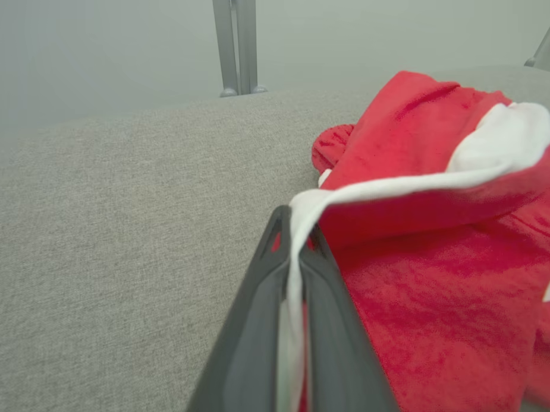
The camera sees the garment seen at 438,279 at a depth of 0.11m.
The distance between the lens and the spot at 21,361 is 0.14m.
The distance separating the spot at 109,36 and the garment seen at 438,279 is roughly 0.63m.
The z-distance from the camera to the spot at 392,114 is 0.16m.
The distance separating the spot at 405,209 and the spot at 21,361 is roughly 0.19m.
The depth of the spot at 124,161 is 0.25m.
